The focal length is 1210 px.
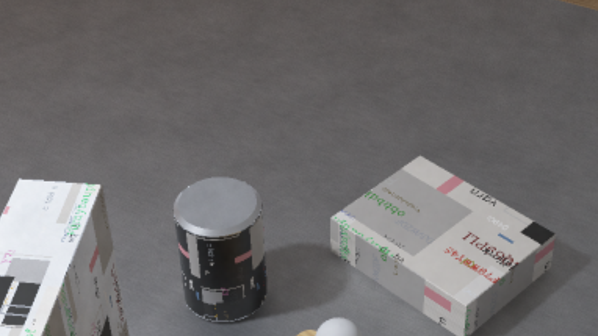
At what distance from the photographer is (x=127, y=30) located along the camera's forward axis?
55.41 inches

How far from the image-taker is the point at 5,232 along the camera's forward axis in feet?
2.692

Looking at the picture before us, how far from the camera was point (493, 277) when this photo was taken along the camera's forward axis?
1.023 meters

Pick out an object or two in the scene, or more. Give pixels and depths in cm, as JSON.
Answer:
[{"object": "can", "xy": [221, 249], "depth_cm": 98.9}]

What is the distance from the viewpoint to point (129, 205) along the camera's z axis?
1.172 meters

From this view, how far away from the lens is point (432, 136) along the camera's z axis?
124.0cm

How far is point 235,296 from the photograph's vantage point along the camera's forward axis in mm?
1027

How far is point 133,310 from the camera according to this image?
106.4 cm

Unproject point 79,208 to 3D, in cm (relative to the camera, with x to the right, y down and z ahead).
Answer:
(-15.3, 2.8, 83.7)

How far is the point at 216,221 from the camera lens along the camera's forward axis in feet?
3.241
